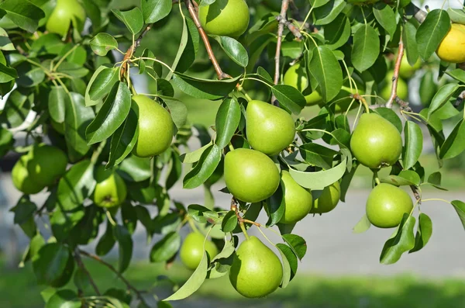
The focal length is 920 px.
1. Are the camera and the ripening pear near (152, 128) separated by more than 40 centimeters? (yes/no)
Yes.
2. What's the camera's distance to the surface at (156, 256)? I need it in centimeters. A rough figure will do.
158 centimeters.
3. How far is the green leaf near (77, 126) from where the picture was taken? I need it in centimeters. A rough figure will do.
133 centimeters.
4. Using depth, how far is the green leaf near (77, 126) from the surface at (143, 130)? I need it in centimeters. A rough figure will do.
34 centimeters.
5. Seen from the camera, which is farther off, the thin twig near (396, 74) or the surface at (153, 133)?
The thin twig near (396, 74).
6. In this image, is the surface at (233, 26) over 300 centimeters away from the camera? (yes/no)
No.
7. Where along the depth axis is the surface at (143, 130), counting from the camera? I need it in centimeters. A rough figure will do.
102 centimeters.
